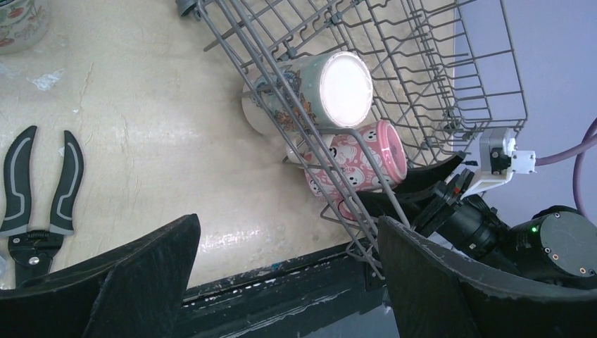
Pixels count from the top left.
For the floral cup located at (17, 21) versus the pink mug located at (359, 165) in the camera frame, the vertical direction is up.
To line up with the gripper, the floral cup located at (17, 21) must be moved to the right in this image.
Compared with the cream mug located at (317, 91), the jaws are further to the left in the image.
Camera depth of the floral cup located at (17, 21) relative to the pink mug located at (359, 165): closer.
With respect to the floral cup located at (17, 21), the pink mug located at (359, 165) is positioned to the right in the frame.
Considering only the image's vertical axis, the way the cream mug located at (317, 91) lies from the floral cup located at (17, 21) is down.
